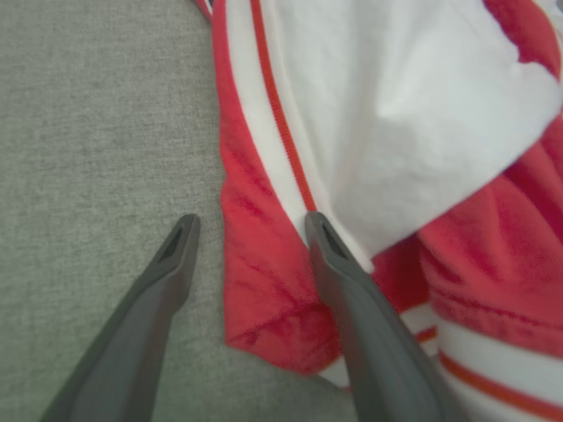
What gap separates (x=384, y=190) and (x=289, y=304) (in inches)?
1.88

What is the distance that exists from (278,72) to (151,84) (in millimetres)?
53

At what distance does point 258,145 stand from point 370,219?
46 millimetres

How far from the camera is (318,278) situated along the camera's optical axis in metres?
0.089

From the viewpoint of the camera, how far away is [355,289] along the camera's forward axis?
7.5 centimetres

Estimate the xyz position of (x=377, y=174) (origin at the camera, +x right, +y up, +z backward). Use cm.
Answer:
(3.1, 1.2, -9.4)

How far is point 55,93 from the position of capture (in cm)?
10.6

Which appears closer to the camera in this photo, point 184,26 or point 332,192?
point 332,192

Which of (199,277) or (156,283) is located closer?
(156,283)

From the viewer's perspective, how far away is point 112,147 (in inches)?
4.01

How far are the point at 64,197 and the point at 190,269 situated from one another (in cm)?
5.3

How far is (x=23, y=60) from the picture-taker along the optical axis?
0.110 metres

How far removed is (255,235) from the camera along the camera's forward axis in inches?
3.87

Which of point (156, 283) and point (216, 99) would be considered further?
point (216, 99)

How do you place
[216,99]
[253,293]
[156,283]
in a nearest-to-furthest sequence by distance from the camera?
[156,283], [253,293], [216,99]

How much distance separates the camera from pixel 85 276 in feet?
0.288

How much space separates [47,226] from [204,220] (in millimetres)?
53

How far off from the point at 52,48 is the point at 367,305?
159 millimetres

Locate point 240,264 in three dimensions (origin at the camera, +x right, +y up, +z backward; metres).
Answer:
(-0.014, -0.018, -0.096)

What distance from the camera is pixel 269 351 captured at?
3.59 inches

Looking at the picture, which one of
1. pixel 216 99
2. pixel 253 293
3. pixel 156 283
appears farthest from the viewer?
pixel 216 99

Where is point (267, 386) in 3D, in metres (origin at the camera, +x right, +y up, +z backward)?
(-0.004, -0.054, -0.088)

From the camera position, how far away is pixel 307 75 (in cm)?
10.3
